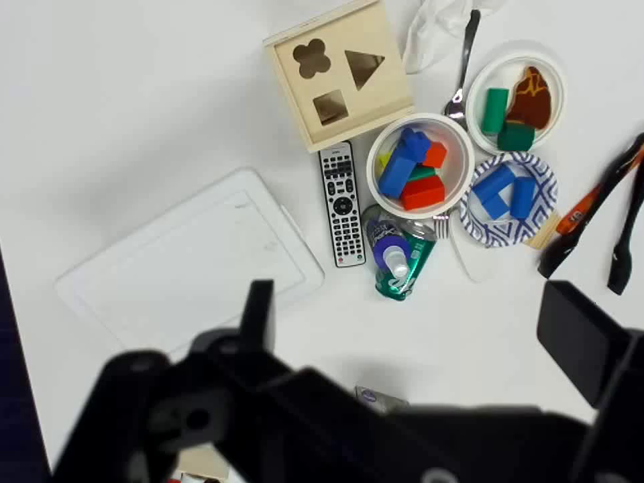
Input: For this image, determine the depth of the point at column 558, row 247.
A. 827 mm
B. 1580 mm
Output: A.
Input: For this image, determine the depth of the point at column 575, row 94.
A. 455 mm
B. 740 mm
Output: B.
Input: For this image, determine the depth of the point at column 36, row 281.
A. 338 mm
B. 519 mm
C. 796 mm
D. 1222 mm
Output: C.
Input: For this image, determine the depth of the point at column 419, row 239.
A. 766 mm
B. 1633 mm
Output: A.
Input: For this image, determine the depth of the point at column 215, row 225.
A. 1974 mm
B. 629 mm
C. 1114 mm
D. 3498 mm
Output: B.
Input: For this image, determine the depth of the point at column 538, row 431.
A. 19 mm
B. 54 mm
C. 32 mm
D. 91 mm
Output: D.
